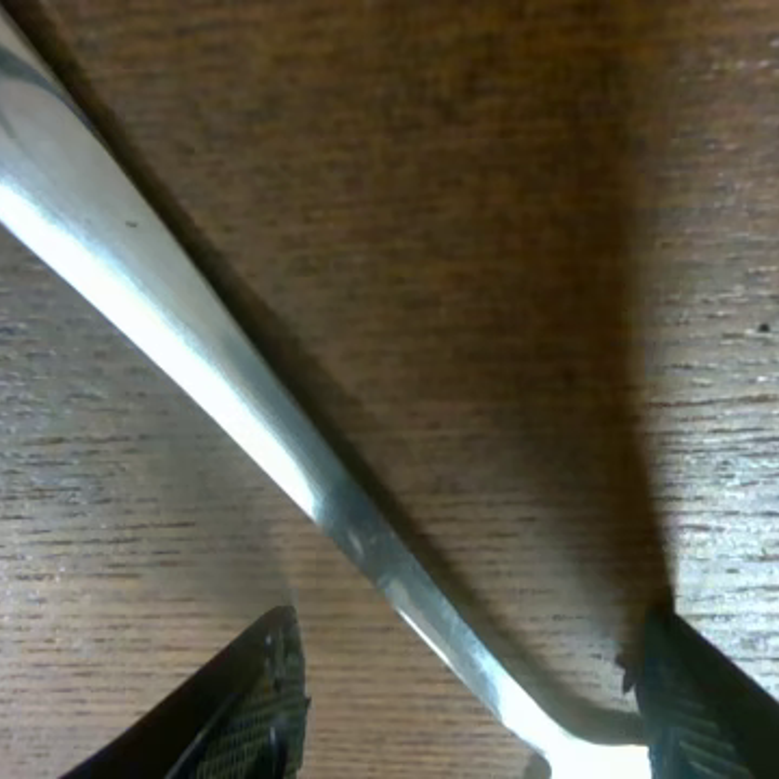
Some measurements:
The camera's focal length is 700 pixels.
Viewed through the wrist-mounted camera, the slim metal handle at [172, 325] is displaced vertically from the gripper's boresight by 0.045m up.
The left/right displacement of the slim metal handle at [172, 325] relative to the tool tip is 0.032m left.
